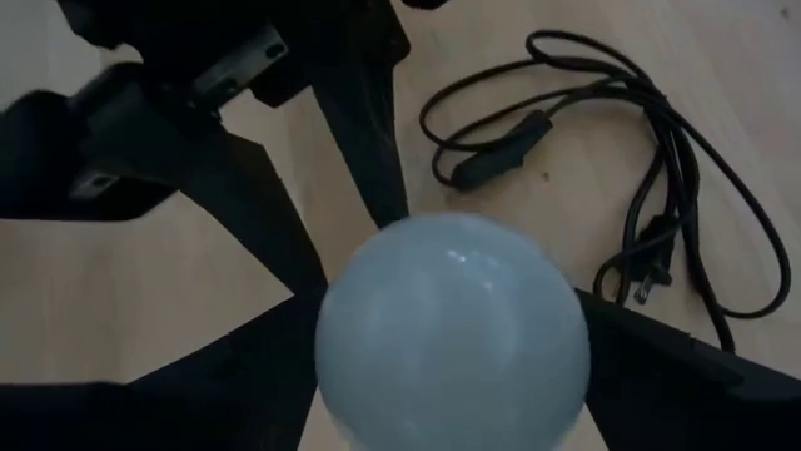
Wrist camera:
### Current distance from fingertips to the bulb? Answer in a sentence.
The fingertips are 4.2 centimetres from the bulb.

